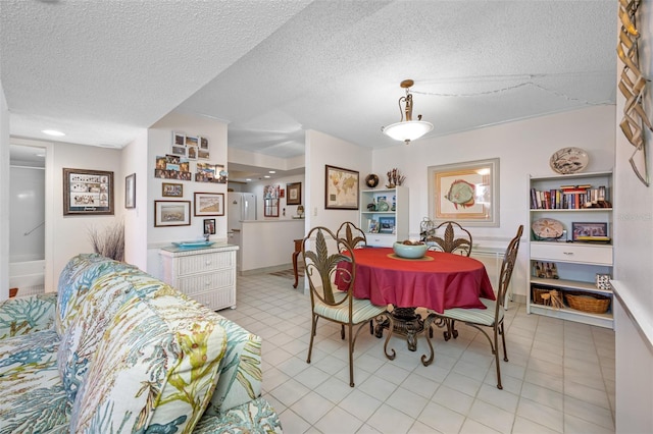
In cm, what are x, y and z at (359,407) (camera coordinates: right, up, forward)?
(20, -114, 156)

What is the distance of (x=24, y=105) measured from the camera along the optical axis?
7.08 feet

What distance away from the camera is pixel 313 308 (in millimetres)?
2051

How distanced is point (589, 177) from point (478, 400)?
9.57ft

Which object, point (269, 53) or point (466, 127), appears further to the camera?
point (466, 127)

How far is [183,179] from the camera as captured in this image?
3.01m

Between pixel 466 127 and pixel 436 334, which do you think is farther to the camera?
pixel 466 127

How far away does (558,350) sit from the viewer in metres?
2.18

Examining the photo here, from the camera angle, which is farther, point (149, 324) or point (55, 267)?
point (55, 267)

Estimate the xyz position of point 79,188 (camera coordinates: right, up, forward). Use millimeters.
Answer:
(-3352, 380, 3529)

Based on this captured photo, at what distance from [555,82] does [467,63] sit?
3.35 feet

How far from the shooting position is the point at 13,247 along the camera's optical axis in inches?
171

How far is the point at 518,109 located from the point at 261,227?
434cm

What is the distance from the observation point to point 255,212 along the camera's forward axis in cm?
748

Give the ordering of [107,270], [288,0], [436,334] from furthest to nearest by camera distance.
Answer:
1. [436,334]
2. [107,270]
3. [288,0]

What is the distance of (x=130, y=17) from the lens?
3.98 feet

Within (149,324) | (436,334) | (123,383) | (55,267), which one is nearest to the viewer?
(123,383)

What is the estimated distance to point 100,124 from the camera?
105 inches

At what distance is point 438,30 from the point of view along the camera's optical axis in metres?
1.68

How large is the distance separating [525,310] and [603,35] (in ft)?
9.02

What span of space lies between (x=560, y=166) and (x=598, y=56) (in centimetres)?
142

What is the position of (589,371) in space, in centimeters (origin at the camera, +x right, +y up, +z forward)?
(190, -112, 188)

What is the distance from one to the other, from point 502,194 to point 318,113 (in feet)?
8.73
